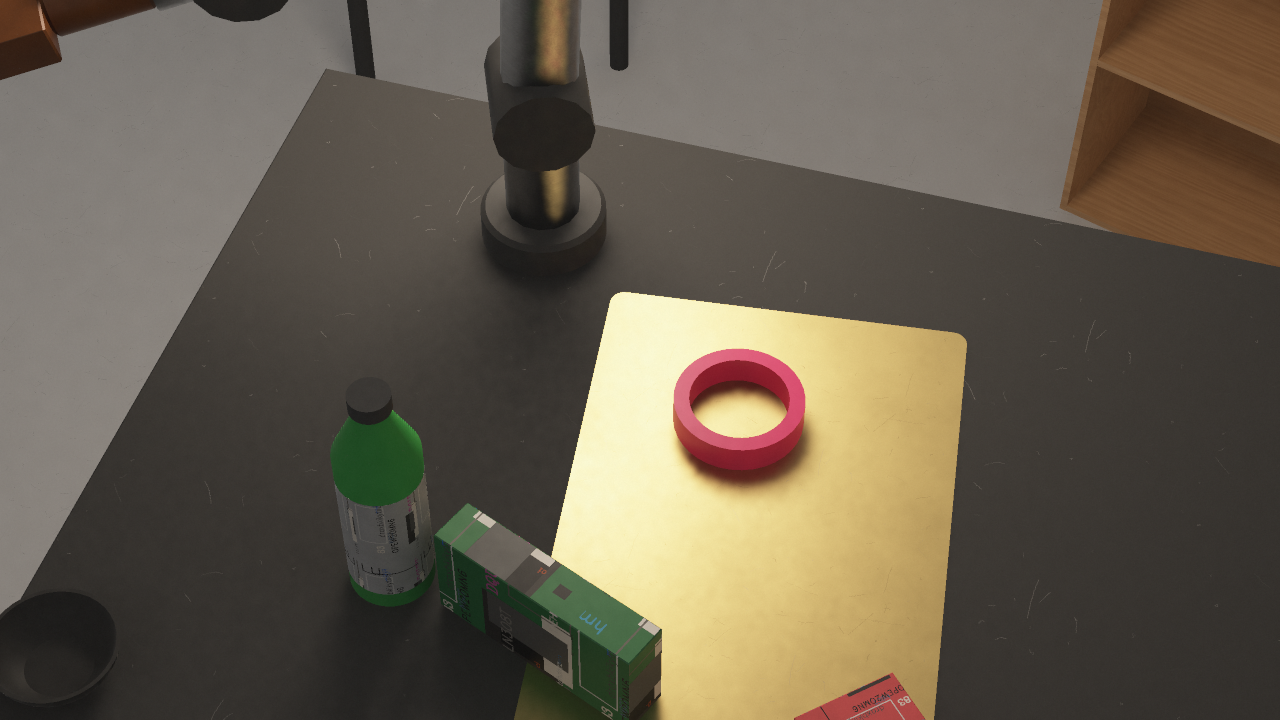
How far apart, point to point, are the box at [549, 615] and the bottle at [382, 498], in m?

0.14

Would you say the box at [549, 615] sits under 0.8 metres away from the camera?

No

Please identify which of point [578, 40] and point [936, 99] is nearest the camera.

point [578, 40]

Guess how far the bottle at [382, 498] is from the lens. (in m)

1.49

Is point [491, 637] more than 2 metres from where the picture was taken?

No

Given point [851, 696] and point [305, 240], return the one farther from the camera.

point [305, 240]

